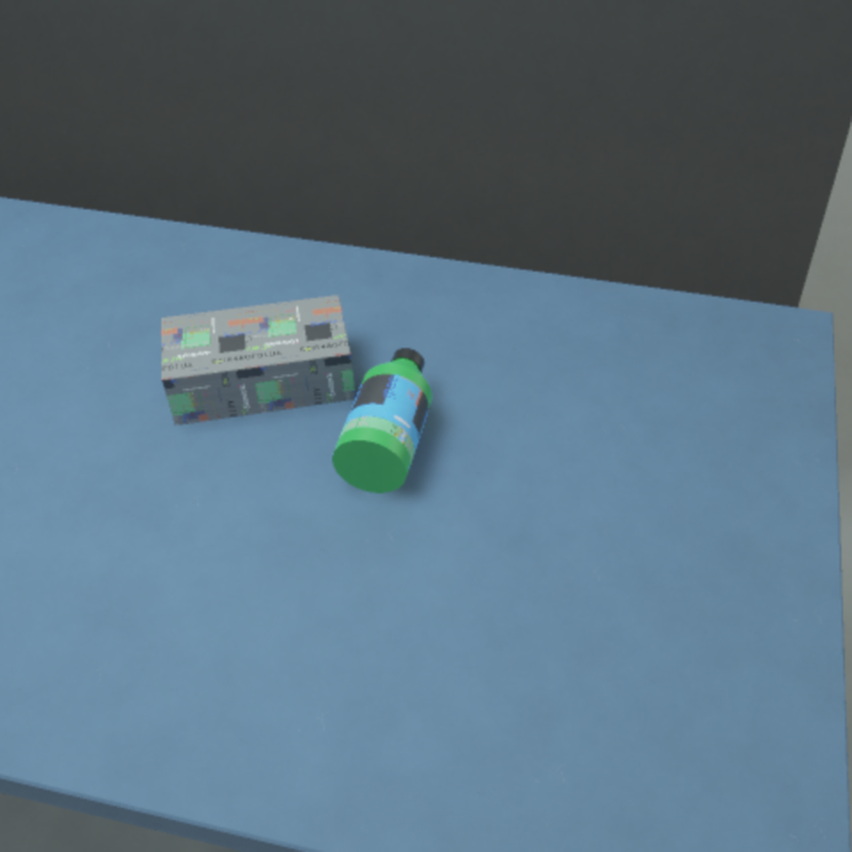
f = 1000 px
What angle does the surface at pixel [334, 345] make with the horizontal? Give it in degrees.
1
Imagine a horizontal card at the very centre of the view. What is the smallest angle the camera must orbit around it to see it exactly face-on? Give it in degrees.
45
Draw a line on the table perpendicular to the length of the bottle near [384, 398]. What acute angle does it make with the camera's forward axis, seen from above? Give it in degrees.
77
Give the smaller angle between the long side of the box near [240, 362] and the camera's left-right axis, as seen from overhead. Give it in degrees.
10
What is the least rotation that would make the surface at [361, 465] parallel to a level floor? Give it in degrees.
90
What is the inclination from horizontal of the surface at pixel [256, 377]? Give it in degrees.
89
